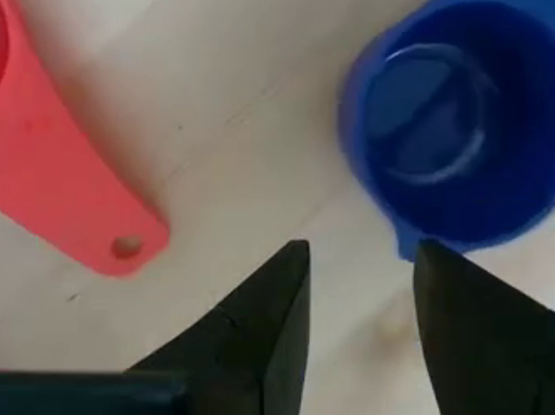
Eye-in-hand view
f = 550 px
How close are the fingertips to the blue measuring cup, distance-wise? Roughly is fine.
113 millimeters

